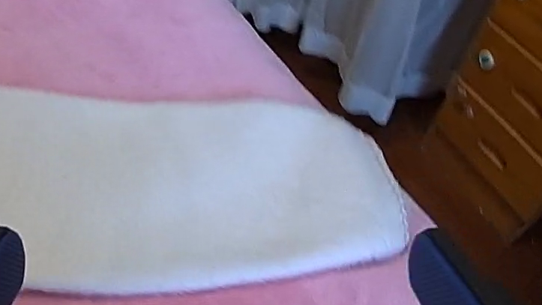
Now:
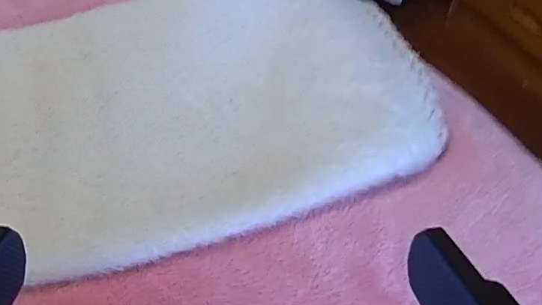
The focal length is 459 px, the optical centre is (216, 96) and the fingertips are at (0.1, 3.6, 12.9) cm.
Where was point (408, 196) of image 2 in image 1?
[379, 273]
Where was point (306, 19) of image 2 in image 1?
[328, 145]
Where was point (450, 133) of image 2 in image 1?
[411, 239]
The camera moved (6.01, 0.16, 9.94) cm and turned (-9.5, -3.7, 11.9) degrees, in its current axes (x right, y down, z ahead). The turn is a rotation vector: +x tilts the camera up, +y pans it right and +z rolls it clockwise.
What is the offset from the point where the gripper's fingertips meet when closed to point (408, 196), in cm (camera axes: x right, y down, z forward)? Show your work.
Match in image 1: (379, 273)
Lens distortion: too large to triangulate
Estimated depth ~ 18.0 cm
Right of the camera ~ 8.2 cm
Down from the camera ~ 4.3 cm
Offset = (right, down, depth) - fingertips = (8.2, 4.3, 18.0) - (0.1, 3.6, 12.9) = (8.1, 0.7, 5.1) cm
Between the fingers? no
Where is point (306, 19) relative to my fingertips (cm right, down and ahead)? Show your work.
Match in image 1: (328, 145)
Lens distortion: small
Corrected for the turn = (328, 145) rotated by (9.5, 3.7, -11.9) degrees = (360, 42)
Shift in x = 360 - 306 = 54 px
Pixels from centre = 360 - 216 = 144 px
Depth = (focal length * move right - pixels from centre * move ahead) / shift = (459 * 6.01 - 144 * 9.94) / 54 = (2758.59 - 1431.36) / 54 = 1327.23 / 54 = 24.6 cm
Right of the camera = (x - centre x) * depth / focal length = (306 - 216) * 24.6 / 459 = 4.8 cm
Down from the camera = (y - centre y) * depth / focal length = (19 - 96) * 24.6 / 459 = -4.1 cm
Offset = (right, down, depth) - fingertips = (4.8, -4.1, 24.6) - (0.1, 3.6, 12.9) = (4.7, -7.7, 11.7) cm
Between the fingers? no
